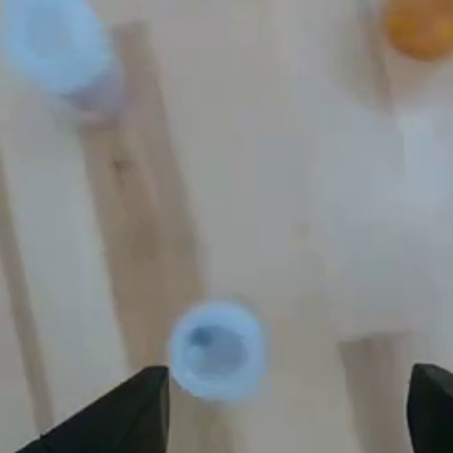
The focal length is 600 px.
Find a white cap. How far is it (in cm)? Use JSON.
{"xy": [60, 53], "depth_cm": 19.8}
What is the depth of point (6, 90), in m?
0.249
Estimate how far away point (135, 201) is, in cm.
25.0
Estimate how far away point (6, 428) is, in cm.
25.1
